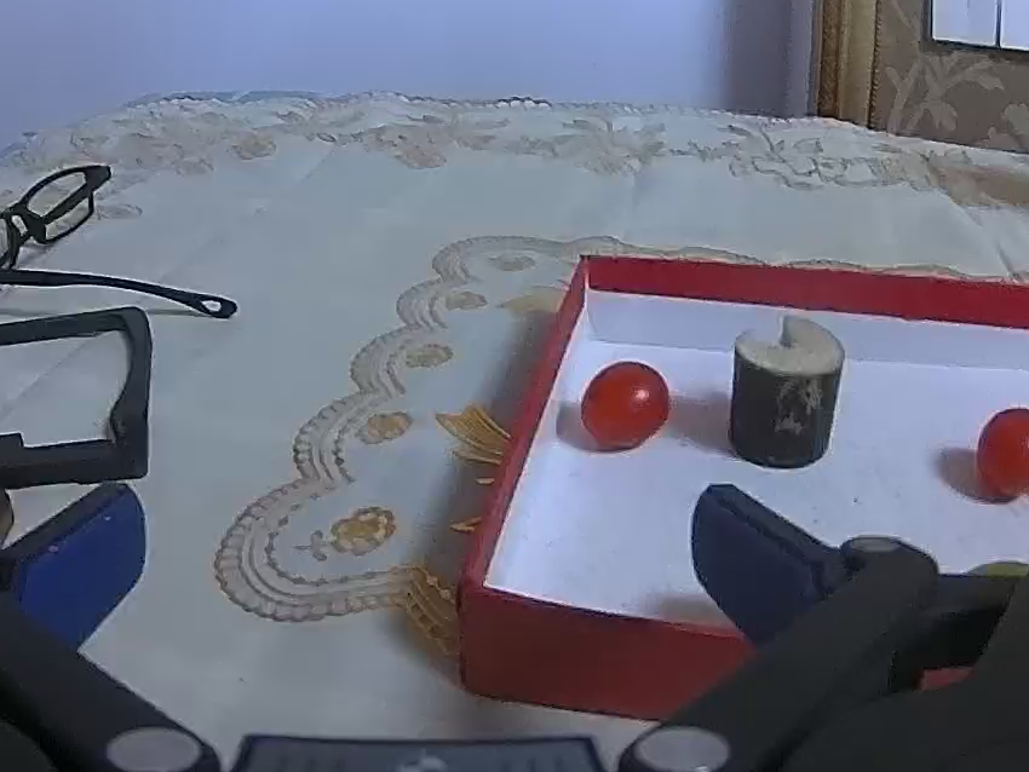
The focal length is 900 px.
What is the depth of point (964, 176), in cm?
53.6
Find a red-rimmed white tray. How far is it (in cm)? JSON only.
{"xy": [953, 363], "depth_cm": 29.8}
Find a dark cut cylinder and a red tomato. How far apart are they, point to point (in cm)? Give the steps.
Dark cut cylinder: pixel (779, 407), depth: about 24.6 cm
Red tomato: pixel (624, 407), depth: about 26.7 cm
Offset across the image: about 4.3 cm
Depth offset = 26.7 - 24.6 = 2.1 cm
Total distance = sqrt(offset across the image^2 + depth offset^2) = sqrt(4.3^2 + 2.1^2) = 4.8 cm
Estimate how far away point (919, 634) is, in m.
0.073
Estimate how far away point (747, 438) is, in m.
0.258
